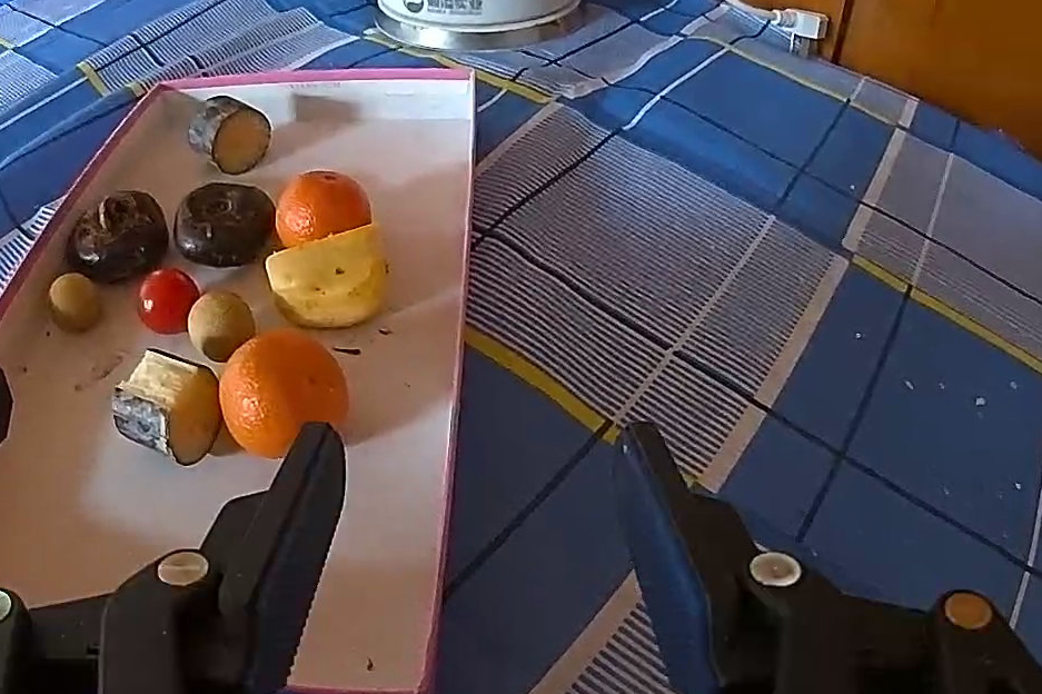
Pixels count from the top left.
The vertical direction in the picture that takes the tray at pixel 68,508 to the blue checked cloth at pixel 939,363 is up.
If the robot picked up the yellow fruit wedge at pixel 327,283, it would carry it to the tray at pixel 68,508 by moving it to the left in the frame.
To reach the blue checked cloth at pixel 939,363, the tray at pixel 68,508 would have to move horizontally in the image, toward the right.
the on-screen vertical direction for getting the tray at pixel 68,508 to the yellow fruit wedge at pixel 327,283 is up
